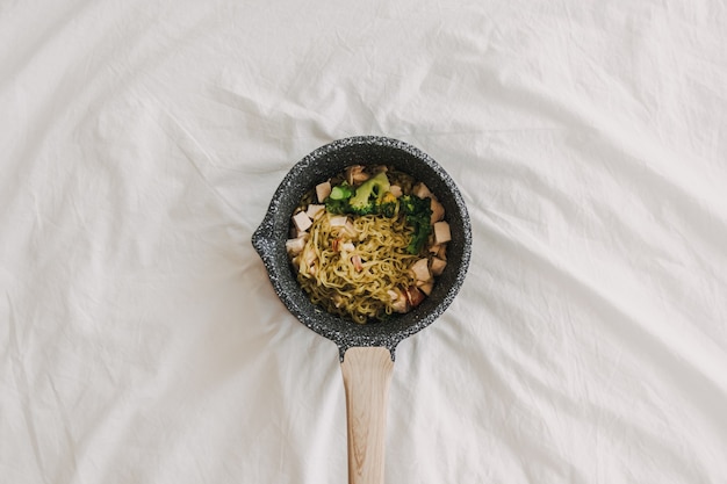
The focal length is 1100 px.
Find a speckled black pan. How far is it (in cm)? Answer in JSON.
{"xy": [322, 173], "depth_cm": 92.9}
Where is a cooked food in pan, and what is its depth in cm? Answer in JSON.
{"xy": [368, 243], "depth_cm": 92.8}
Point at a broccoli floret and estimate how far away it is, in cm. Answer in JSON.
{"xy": [364, 199], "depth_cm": 92.4}
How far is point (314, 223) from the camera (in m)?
0.928
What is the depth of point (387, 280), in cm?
93.0
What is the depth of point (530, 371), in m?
0.948
